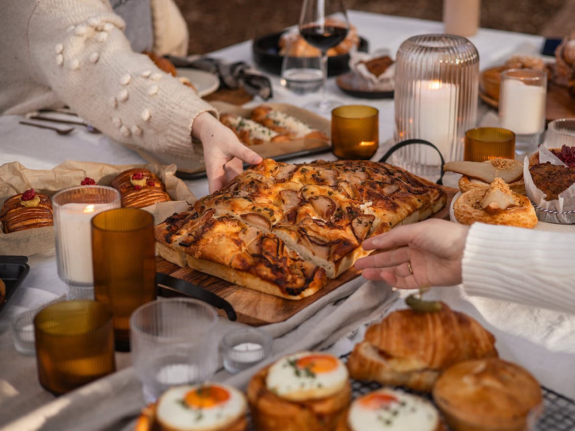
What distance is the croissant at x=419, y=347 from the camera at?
1.03 meters, roughly.

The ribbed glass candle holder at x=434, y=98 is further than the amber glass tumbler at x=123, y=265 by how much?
About 0.46 meters further away.

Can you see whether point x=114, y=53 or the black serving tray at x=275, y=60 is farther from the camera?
The black serving tray at x=275, y=60.

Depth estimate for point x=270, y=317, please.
I'd say 1.18 meters.

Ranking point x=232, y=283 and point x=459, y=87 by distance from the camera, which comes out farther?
It's point x=459, y=87.

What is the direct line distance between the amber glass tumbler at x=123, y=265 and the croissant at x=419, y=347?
Estimated: 0.31 meters.

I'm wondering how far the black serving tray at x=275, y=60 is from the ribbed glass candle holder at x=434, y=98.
It comes to 0.54 meters.

